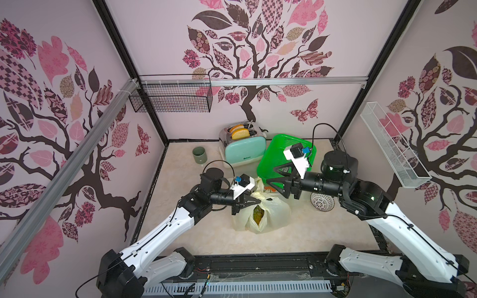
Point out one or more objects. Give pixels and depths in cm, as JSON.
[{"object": "cream plastic bag orange print", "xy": [277, 212], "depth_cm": 65.5}, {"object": "green ceramic cup", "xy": [199, 154], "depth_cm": 106.3}, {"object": "mint green toaster", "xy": [234, 152], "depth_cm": 97.7}, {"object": "black base rail", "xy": [240, 268], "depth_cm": 76.3}]
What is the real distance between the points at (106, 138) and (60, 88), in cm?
22.8
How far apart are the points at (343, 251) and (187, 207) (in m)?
0.57
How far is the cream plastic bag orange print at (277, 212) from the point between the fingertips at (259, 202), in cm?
7.2
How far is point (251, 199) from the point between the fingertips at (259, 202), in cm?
4.6
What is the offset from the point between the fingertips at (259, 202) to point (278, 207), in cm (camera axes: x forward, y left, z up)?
-0.2, -6.6, -1.9
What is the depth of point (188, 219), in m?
0.50
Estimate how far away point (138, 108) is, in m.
0.89
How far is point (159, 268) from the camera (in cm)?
53.0
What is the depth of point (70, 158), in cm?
57.2
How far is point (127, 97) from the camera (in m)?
0.82
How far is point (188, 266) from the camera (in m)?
0.65
